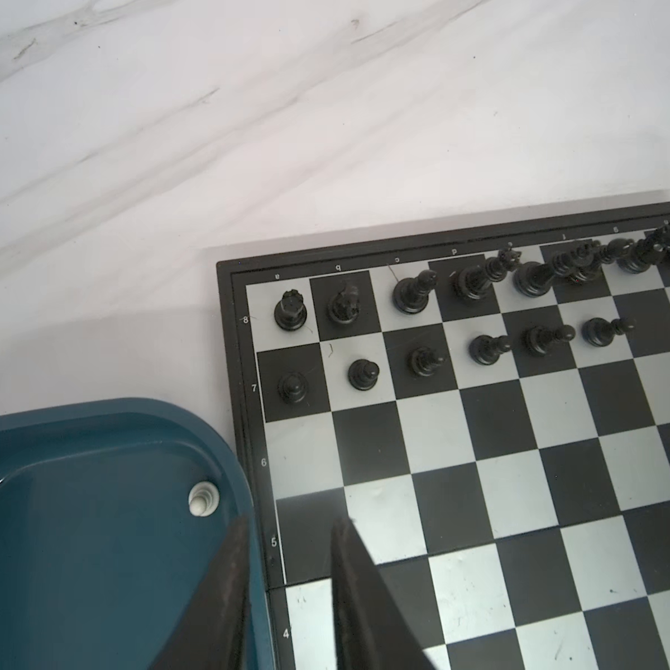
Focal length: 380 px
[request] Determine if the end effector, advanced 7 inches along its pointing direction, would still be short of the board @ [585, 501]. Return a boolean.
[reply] false
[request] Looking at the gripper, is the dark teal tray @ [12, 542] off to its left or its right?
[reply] left
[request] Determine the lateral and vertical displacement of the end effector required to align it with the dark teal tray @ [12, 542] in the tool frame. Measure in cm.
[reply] left 14.1 centimeters, down 9.1 centimeters
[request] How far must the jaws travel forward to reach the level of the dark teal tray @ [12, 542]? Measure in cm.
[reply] about 6.6 centimeters
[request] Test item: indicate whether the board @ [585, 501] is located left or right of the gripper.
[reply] right
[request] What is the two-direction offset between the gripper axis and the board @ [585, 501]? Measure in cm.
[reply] right 15.6 centimeters, down 7.8 centimeters
